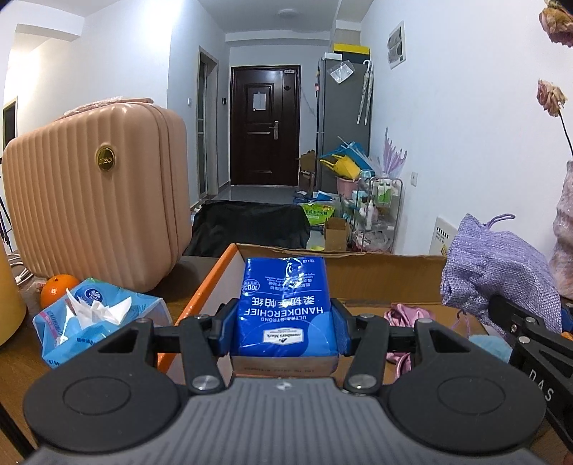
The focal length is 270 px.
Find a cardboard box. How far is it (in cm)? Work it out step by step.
Pixel: (337, 231)
Endpoints: (324, 234), (349, 234)
Apparent span = 349 − 324 = 25 px
Actual span ≈ 19.1 cm
Depth = focal length × actual span ÷ apparent span = 270 × 19.1 ÷ 25 = 206.3 cm
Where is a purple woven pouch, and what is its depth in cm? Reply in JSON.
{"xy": [486, 264], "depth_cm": 14.3}
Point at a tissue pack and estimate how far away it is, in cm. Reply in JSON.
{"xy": [283, 325], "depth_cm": 12.4}
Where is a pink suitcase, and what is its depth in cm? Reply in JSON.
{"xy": [96, 184], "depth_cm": 23.5}
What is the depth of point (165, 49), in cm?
187.7
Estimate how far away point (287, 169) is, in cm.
443.3
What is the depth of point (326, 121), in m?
2.548
